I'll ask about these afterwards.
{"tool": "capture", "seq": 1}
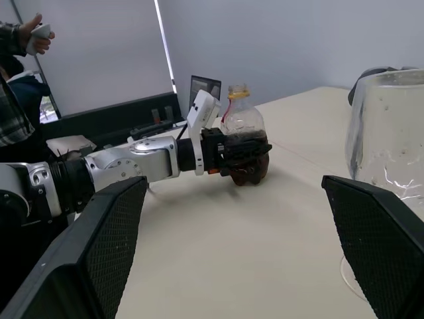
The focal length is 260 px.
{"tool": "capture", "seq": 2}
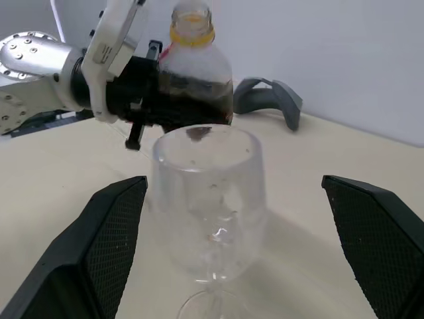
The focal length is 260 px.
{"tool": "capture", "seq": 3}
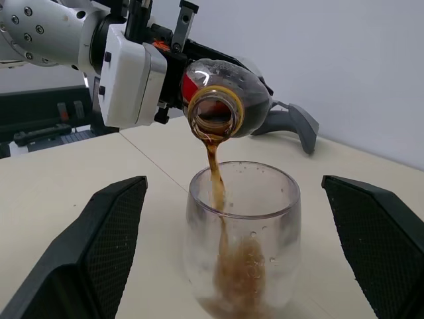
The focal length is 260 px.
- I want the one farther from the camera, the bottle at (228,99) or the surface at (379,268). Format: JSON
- {"result": "bottle at (228,99)"}
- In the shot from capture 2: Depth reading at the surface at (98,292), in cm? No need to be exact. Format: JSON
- {"result_cm": 6}
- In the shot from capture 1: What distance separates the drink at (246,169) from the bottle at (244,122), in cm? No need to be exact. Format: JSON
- {"result_cm": 7}
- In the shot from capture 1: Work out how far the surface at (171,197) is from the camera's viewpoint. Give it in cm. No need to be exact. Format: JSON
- {"result_cm": 43}
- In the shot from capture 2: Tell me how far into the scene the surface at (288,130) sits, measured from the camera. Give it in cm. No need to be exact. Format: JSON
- {"result_cm": 61}
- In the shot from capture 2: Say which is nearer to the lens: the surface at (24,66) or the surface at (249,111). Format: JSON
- {"result": "surface at (24,66)"}
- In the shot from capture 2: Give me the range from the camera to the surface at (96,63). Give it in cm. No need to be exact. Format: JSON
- {"result_cm": 21}
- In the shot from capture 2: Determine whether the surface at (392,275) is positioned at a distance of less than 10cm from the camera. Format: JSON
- {"result": true}
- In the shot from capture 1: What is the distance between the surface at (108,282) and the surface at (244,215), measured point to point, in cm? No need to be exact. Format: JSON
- {"result_cm": 31}
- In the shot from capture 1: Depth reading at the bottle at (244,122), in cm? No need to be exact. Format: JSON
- {"result_cm": 39}
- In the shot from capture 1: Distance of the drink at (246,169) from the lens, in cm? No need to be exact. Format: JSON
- {"result_cm": 41}
